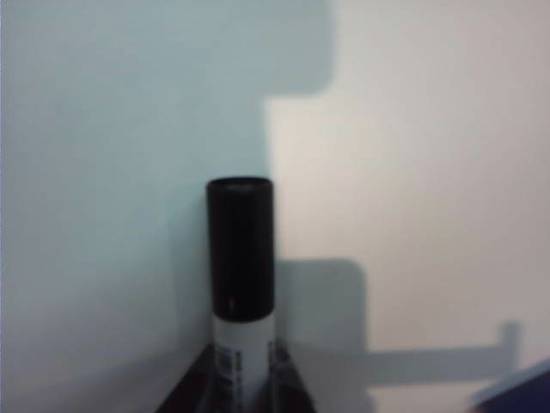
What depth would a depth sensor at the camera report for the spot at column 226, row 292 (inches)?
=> 3.4 inches, roughly.
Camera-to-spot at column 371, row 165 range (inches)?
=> Somewhere near 3.5 inches.
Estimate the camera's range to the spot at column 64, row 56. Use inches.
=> Roughly 3.2 inches from the viewpoint.
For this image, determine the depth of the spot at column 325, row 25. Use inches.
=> About 3.2 inches from the camera.
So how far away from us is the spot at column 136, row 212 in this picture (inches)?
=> Approximately 3.5 inches.
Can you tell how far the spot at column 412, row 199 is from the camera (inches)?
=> Estimated at 3.6 inches.
